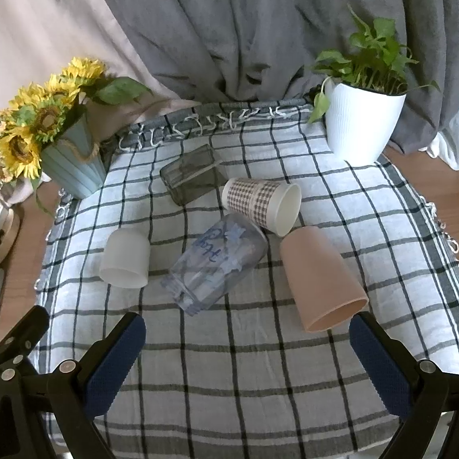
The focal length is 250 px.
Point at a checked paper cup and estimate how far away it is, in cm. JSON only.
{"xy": [273, 204], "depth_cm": 29.2}
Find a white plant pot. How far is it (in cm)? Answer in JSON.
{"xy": [360, 117], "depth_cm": 31.8}
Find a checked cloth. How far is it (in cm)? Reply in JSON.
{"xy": [226, 388], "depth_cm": 24.2}
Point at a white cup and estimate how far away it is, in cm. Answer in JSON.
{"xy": [126, 257], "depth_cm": 28.0}
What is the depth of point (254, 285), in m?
0.306
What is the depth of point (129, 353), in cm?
8.8
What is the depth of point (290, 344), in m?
0.263
